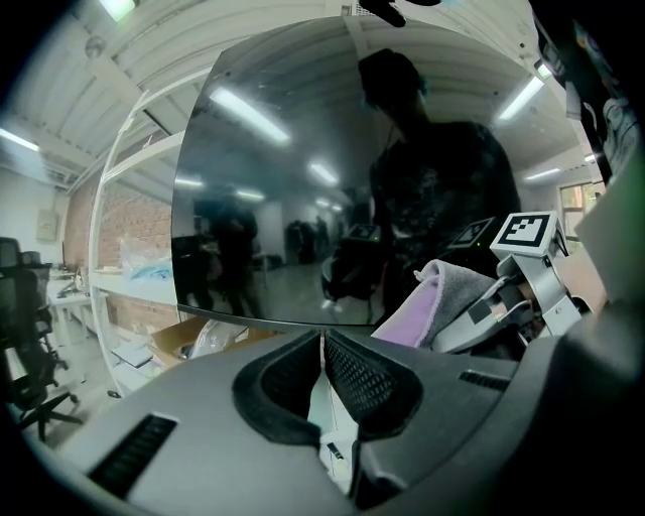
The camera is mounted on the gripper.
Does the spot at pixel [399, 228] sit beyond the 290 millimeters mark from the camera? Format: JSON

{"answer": false}

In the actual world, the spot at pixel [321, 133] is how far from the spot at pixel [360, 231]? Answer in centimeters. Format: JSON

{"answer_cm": 13.3}

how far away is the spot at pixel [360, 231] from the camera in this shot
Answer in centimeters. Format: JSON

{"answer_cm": 16.5}

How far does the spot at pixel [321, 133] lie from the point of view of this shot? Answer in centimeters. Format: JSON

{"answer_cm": 16.0}

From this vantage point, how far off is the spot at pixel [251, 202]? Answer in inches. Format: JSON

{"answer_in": 7.1}

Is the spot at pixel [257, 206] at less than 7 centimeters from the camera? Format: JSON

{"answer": false}

